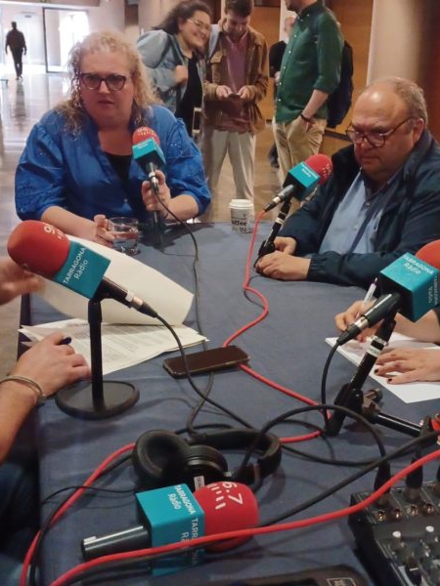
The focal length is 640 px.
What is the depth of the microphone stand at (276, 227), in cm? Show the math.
Opposite edges: (290, 197), (259, 259)
True size across the line of sight ≈ 21.8 cm
Size in the image = √((290 - 259)² + (259 - 197)²) = 69 px
Distance from the camera = focal length × true size / size in the image = 640 × 21.8 / 69 = 202.2 cm
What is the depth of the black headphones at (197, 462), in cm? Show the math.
Opposite edges: (131, 460), (281, 456)
True size across the line of sight ≈ 22.0 cm
Size in the image = √((281 - 131)² + (460 - 456)²) = 150 px
Distance from the camera = focal length × true size / size in the image = 640 × 22.0 / 150 = 93.9 cm
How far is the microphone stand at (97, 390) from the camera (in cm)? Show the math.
Opposite edges: (96, 299), (96, 420)
True size across the line of sight ≈ 21.7 cm
Size in the image = 420 - 299 = 121 px
Distance from the camera = focal length × true size / size in the image = 640 × 21.7 / 121 = 114.8 cm
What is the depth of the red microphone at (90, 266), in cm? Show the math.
Opposite edges: (7, 240), (158, 316)
True size across the line of sight ≈ 28.1 cm
Size in the image = √((158 - 7)² + (316 - 240)²) = 169 px
Distance from the camera = focal length × true size / size in the image = 640 × 28.1 / 169 = 106.4 cm
